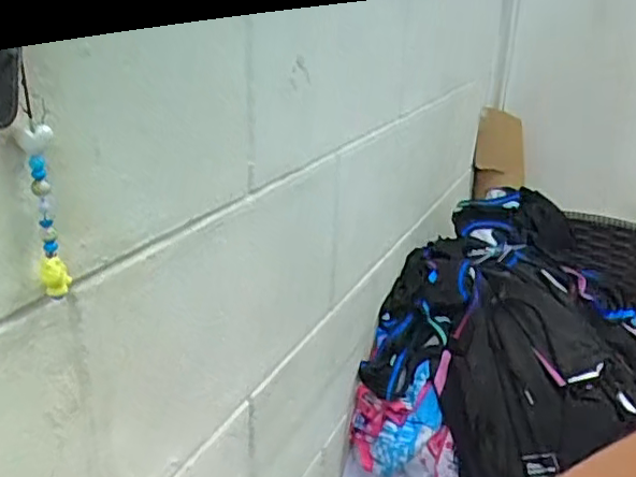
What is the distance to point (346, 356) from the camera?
92.3 cm

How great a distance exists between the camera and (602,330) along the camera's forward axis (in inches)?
42.04

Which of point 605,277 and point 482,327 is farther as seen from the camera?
point 605,277

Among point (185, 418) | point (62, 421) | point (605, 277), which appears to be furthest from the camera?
point (605, 277)

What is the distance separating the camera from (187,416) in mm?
536

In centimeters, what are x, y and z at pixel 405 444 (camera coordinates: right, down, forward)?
(12.2, 28.8, 91.4)

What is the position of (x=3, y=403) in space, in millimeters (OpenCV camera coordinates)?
(-171, 90, 357)

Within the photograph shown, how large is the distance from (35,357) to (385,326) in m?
0.69

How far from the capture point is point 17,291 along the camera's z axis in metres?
0.35

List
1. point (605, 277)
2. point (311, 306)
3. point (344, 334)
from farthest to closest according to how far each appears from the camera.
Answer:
1. point (605, 277)
2. point (344, 334)
3. point (311, 306)

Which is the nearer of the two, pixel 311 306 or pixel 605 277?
pixel 311 306

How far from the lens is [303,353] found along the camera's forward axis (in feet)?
2.47

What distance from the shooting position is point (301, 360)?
0.75 m

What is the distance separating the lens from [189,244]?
1.622 ft

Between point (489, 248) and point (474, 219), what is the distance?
0.08m

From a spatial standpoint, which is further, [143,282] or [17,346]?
[143,282]

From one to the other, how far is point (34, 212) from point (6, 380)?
0.308 feet

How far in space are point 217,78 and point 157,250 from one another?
0.17m

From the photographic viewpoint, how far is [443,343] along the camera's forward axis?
0.97m

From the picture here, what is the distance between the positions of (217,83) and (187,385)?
0.25 meters

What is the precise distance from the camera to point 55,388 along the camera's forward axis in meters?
0.39

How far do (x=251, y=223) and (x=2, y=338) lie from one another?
272 mm

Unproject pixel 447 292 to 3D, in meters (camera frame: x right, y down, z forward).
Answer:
(0.200, 0.084, 1.012)
